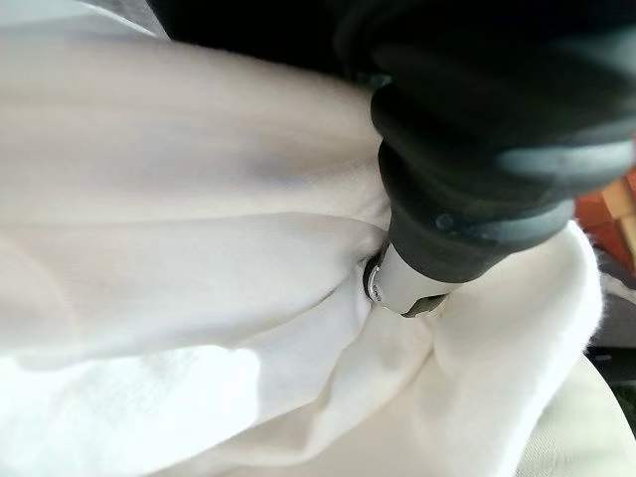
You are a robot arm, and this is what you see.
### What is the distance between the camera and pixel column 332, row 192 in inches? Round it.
About 3 inches

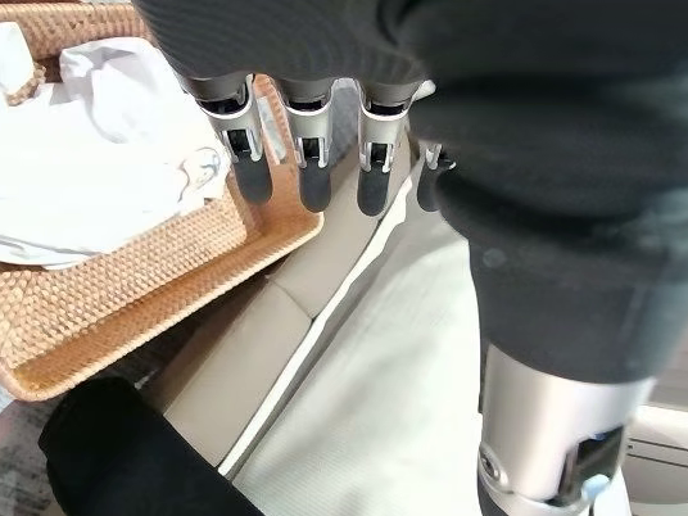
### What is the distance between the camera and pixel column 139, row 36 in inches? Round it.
About 17 inches

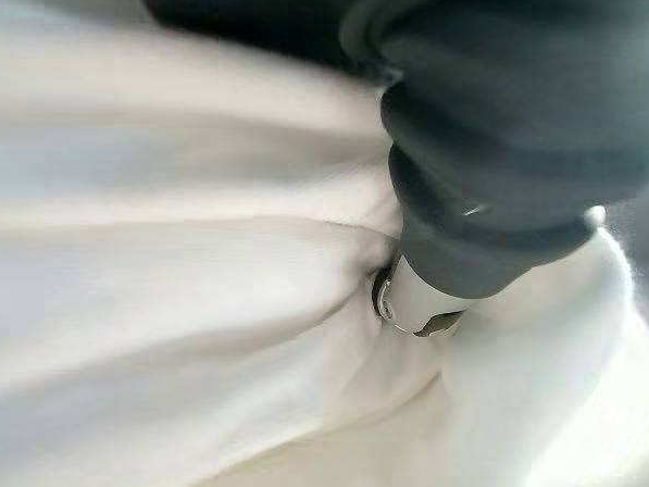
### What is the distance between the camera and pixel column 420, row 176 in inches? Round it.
About 3 inches

